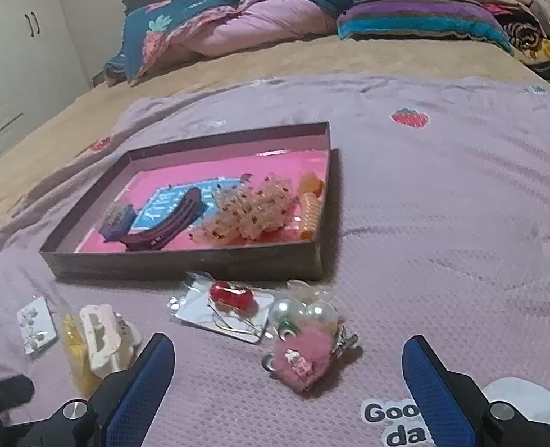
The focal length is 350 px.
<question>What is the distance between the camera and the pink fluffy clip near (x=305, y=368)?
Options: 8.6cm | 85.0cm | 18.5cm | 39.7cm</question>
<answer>18.5cm</answer>
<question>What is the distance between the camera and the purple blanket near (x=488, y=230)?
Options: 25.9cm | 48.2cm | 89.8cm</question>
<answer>25.9cm</answer>
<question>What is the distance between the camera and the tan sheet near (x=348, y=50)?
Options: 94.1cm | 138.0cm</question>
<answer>94.1cm</answer>
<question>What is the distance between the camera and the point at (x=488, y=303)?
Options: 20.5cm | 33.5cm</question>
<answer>20.5cm</answer>
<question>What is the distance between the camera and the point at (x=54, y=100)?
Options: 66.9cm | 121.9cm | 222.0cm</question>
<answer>222.0cm</answer>
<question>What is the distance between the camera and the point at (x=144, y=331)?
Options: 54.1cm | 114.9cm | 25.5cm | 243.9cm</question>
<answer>25.5cm</answer>
